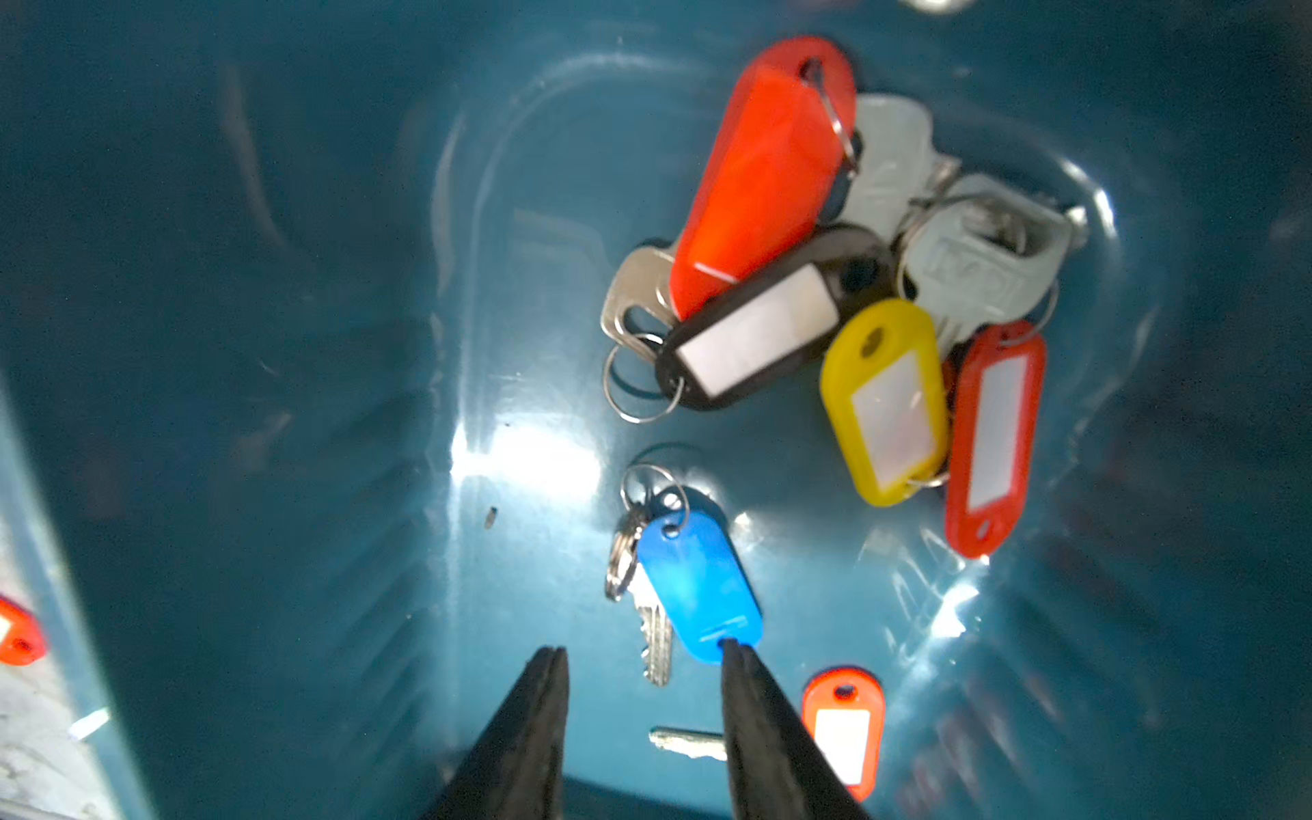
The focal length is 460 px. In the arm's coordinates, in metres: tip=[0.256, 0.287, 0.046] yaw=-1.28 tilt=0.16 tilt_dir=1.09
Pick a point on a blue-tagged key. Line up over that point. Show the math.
Blue-tagged key: pixel (699, 586)
Spot straight below the gripper: (660, 590)
Offset right in the image ~ 0.010 m
Offset up in the image ~ 0.002 m
Image right, in the arm's axes = (cos(yaw), sin(yaw)) = (cos(-1.28), sin(-1.28)) = (0.287, -0.958)
Image up, in the arm's axes = (-sin(yaw), cos(yaw)) = (0.958, 0.287)
Move = offset right * image right + offset up * image up = 0.010 * (0.287, -0.958) + 0.002 * (0.958, 0.287) = (0.005, -0.009) m
Goal = tip + move = (0.256, 0.287) + (0.005, -0.009) = (0.261, 0.278) m
Length of the move = sqrt(0.005**2 + (-0.009)**2) = 0.010 m
Lined up before the move (within 0.02 m)? 0.010 < 0.02, so yes
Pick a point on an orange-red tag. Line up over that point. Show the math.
Orange-red tag: pixel (844, 732)
Spot straight below the gripper: (660, 590)
Offset right in the image ~ 0.053 m
Offset up in the image ~ -0.043 m
Image right, in the arm's axes = (cos(yaw), sin(yaw)) = (cos(-1.28), sin(-1.28)) = (0.287, -0.958)
Image up, in the arm's axes = (-sin(yaw), cos(yaw)) = (0.958, 0.287)
Move = offset right * image right + offset up * image up = 0.053 * (0.287, -0.958) + (-0.043) * (0.958, 0.287) = (-0.026, -0.063) m
Goal = tip + move = (0.256, 0.287) + (-0.026, -0.063) = (0.230, 0.224) m
Length of the move = sqrt((-0.026)**2 + (-0.063)**2) = 0.068 m
Lined up before the move (within 0.02 m)? 0.068 >= 0.02, so no
